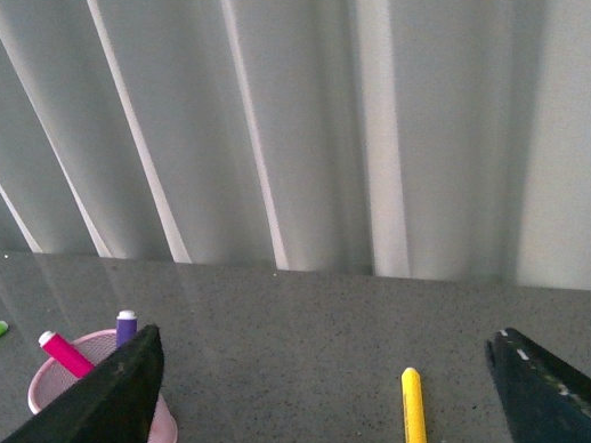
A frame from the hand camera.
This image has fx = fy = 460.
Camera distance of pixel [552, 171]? Around 44.1cm
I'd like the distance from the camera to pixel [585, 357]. Around 40.2cm
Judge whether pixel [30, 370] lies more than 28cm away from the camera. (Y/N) Y
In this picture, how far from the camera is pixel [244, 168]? Around 59.8cm
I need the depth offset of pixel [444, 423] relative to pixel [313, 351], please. Around -9.5cm
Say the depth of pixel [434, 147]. Around 46.1cm
